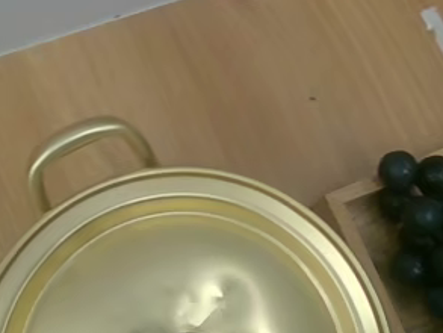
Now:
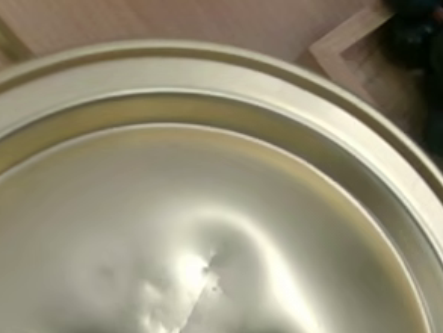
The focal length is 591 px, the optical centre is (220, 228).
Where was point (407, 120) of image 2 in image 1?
[385, 255]
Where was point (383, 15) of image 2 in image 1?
[378, 185]
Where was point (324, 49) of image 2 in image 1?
[334, 197]
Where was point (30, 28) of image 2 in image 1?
[157, 147]
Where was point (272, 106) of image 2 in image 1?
[279, 220]
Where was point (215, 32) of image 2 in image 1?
[271, 173]
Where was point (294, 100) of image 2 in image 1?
[292, 220]
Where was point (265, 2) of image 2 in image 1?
[308, 161]
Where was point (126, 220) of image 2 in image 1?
[184, 262]
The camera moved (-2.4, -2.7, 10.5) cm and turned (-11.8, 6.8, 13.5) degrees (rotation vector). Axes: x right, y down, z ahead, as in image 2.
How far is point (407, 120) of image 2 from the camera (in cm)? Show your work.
Match in image 1: (385, 255)
Lens distortion: small
Without the rotation = (385, 255) rotated by (11.8, -6.8, -13.5) degrees = (302, 103)
Disparity in x = 302 - 407 = -105 px
Pixels from centre = 302 - 220 = 82 px
Depth = (focal length * move right - pixels from centre * move ahead) / disparity = (591 * (-2.4) - 82 * 10.5) / (-105) = (-1418.4 - 861) / (-105) = -2279.4 / (-105) = 21.7 cm
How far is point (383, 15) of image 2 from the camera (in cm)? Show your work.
Match in image 1: (378, 185)
Lens distortion: small
Without the rotation = (378, 185) rotated by (11.8, -6.8, -13.5) degrees = (281, 34)
Disparity in x = 281 - 383 = -102 px
Pixels from centre = 281 - 220 = 61 px
Depth = (focal length * move right - pixels from centre * move ahead) / disparity = (591 * (-2.4) - 61 * 10.5) / (-102) = (-1418.4 - 640.5) / (-102) = -2058.9 / (-102) = 20.2 cm
